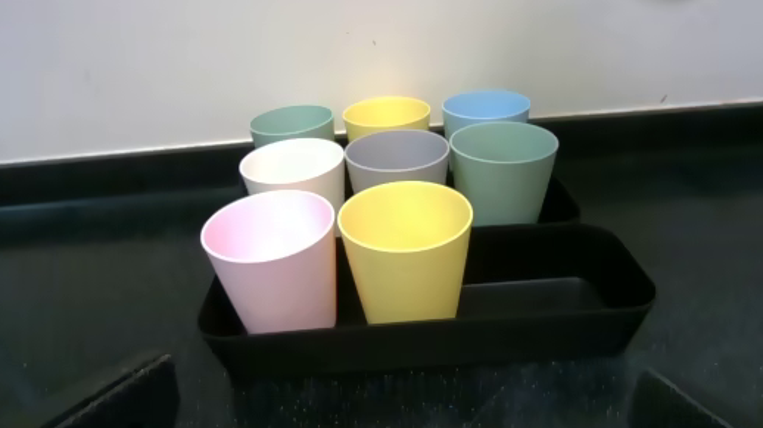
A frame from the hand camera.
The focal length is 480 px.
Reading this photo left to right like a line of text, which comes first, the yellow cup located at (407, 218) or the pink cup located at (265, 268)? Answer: The pink cup.
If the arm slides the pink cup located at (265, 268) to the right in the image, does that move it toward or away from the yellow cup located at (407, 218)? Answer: Toward.
